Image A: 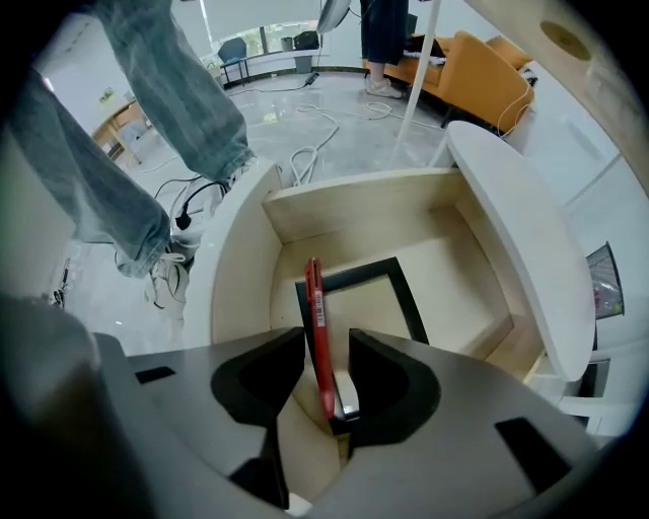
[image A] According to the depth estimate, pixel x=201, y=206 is 30.6 centimeters from the camera.
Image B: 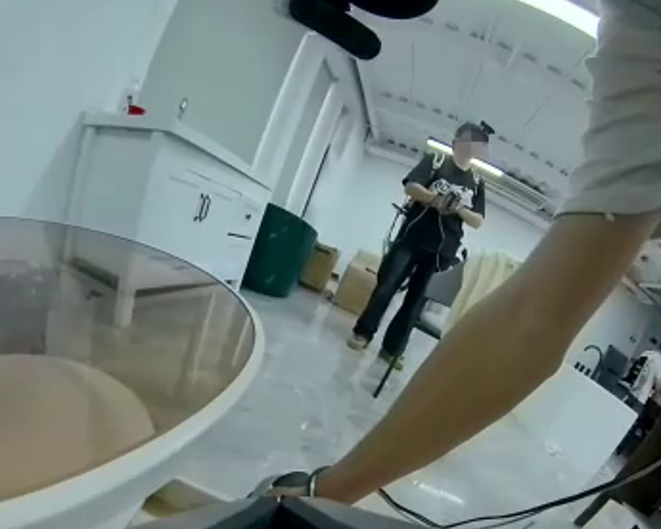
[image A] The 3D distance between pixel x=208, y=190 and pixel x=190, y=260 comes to 19.7 centimeters.
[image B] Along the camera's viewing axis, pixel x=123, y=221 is 92.4 centimeters out.
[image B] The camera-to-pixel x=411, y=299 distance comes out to 193.0 centimeters.
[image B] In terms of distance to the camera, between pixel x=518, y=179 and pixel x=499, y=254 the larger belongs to pixel x=518, y=179.
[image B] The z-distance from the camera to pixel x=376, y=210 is 507.0 centimeters.
